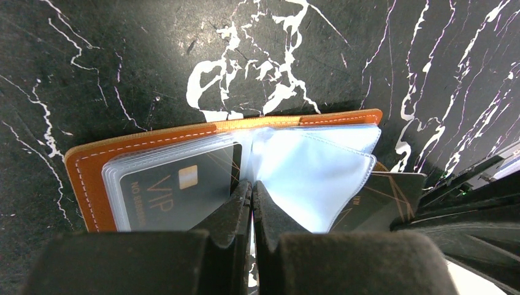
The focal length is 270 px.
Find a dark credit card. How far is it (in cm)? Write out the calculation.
Position in the image: (176, 192)
Endpoints: (126, 210), (238, 178)
Size in the image = sqrt((238 - 126)^2 + (210 - 178)^2) = 116 px
True size ≈ 5.2 cm
Depth = focal length * true size / size in the image = 270 * 5.2 / 116 = 12.1 cm
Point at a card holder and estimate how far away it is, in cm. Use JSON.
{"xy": [89, 156], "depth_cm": 9.6}
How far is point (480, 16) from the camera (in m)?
0.17
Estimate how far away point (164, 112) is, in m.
0.10
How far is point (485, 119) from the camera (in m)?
0.27
